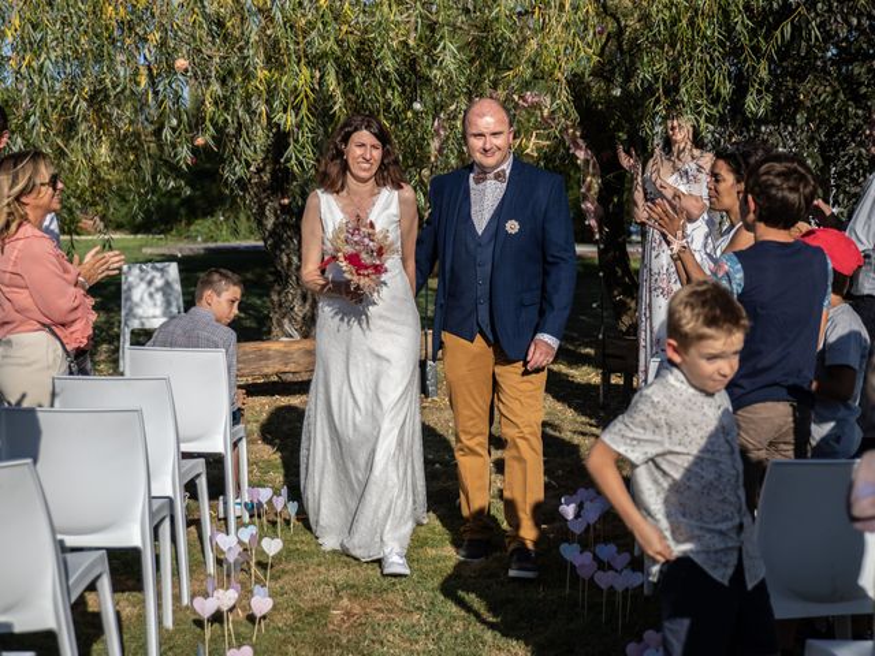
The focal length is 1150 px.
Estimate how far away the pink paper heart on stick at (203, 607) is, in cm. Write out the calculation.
Edge pixels: (192, 605), (218, 605)
Physical size: about 9.7 cm
Size in pixels = 218 - 192 = 26 px
Distance = focal length * physical size / size in pixels = 1150 * 9.7 / 26 = 429.0 cm
